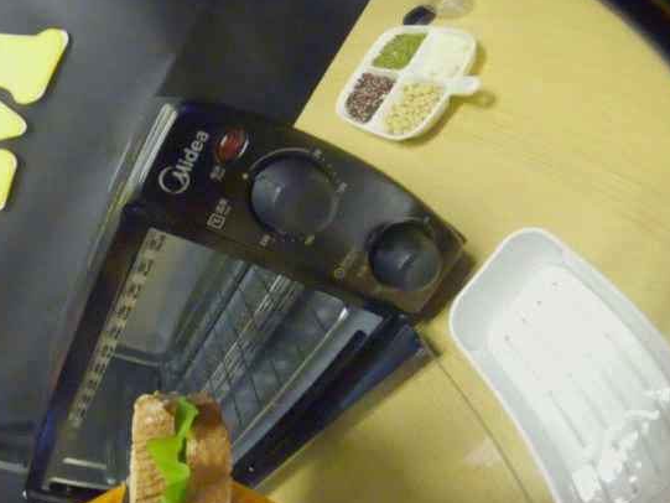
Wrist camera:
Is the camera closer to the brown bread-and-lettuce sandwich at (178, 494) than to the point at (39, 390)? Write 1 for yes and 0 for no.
1

